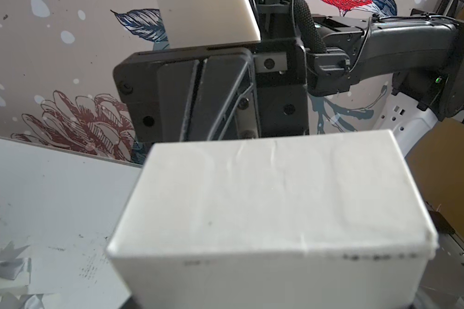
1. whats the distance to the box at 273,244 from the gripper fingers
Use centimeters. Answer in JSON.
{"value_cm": 4}
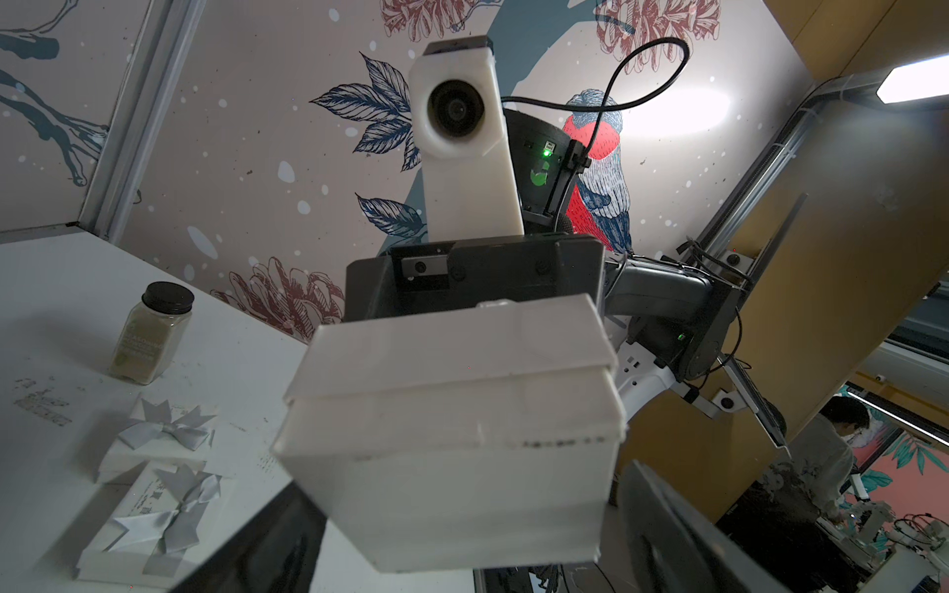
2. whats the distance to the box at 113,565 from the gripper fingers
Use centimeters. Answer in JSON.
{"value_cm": 33}
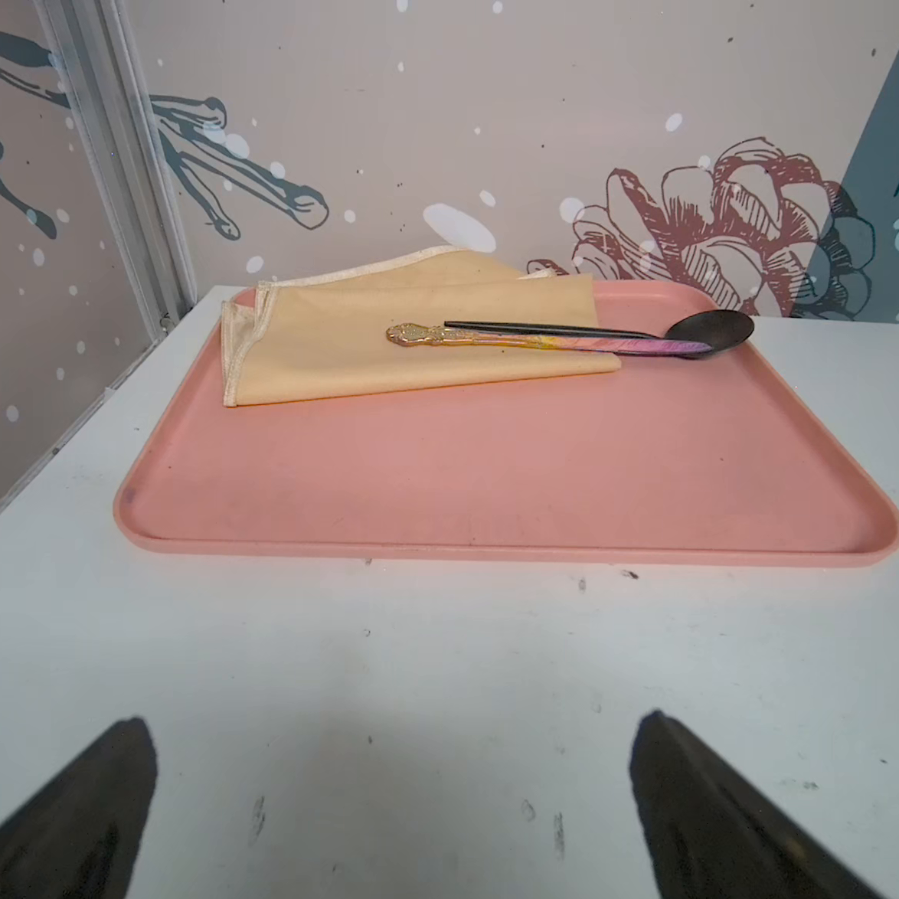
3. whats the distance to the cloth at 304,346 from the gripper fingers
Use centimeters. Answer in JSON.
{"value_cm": 30}
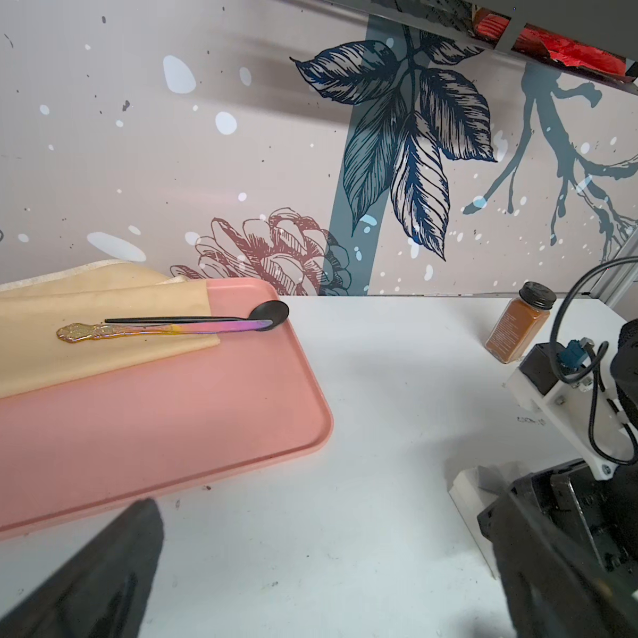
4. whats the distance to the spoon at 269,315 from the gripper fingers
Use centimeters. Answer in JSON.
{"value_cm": 37}
